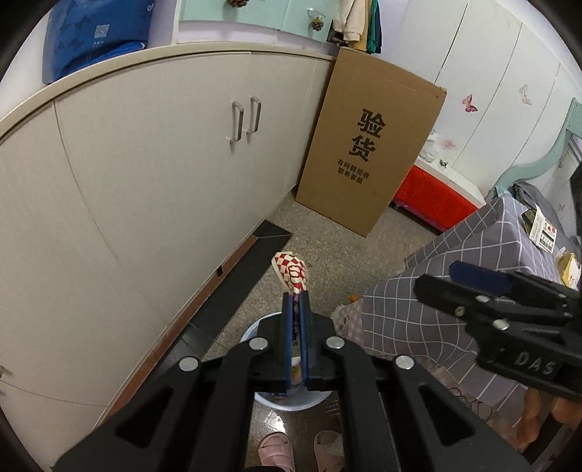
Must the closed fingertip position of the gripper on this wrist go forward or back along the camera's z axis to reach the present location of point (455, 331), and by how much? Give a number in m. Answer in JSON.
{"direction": "forward", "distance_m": 0.104}

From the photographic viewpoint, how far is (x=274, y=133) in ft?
2.070

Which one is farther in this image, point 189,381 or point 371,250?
point 371,250

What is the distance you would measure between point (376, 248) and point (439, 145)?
0.916m

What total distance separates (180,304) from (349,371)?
2.265 ft

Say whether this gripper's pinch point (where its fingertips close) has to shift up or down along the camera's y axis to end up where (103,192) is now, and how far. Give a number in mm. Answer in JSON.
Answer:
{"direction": "up", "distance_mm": 107}

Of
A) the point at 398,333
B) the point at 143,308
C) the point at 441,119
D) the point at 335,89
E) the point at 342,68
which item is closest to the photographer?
the point at 398,333

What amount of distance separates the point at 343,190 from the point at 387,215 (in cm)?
46.1

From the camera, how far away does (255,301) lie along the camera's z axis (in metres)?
0.800

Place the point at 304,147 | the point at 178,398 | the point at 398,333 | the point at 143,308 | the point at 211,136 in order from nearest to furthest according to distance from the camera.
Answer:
1. the point at 178,398
2. the point at 398,333
3. the point at 211,136
4. the point at 143,308
5. the point at 304,147

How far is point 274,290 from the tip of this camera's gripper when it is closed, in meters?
0.732

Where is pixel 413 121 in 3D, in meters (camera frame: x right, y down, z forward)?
(0.456, -0.459, 0.667)

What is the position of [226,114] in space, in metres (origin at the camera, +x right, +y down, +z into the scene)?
(-0.137, -0.266, 0.395)

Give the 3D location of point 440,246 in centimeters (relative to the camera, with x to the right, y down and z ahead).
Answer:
(30.4, 0.8, 38.9)

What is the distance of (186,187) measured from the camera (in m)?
0.413

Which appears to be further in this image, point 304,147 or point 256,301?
point 304,147

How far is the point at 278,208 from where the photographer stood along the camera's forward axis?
1128 millimetres

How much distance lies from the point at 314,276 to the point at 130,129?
0.826 metres

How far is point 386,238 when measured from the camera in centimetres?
117.5

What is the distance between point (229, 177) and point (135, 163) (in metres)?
0.298

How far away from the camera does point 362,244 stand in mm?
1102

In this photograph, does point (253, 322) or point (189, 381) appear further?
point (253, 322)

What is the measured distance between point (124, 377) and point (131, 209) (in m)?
0.528

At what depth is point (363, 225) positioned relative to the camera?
3.603 feet

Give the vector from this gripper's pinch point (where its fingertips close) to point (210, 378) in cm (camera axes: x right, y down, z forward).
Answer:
(-2.8, 1.3, -6.7)

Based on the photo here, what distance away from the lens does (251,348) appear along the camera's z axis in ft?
0.249

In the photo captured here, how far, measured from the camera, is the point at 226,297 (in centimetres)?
78.6
